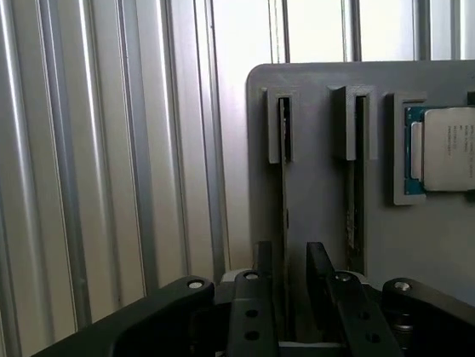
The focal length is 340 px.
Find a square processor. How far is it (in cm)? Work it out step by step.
Location: (454, 143)
Opposite edges: (454, 106), (454, 191)
Size in pixels = 191 - 106 = 85 px
Real size ≈ 4.3 cm
Depth = focal length * real size / size in pixels = 340 * 4.3 / 85 = 17.2 cm
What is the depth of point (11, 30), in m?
0.18
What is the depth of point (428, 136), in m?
0.17
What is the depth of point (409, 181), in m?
0.17
